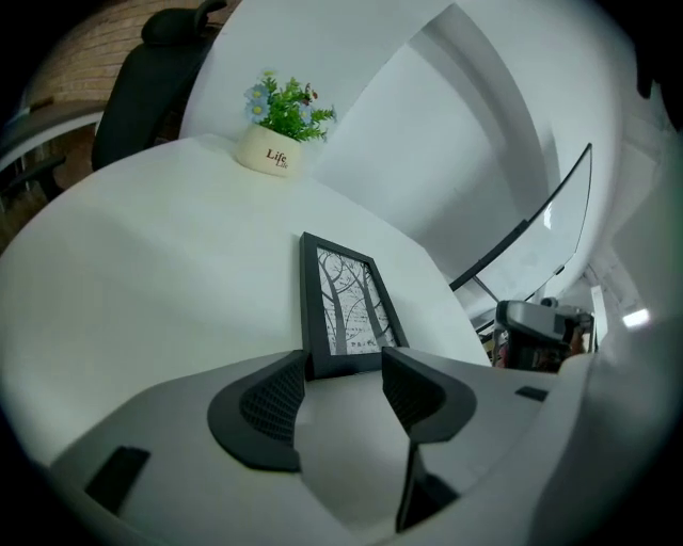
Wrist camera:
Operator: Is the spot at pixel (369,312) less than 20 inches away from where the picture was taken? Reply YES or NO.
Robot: YES
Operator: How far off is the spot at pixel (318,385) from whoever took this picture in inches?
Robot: 3.8
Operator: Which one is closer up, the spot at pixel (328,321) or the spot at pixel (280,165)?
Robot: spot at pixel (328,321)
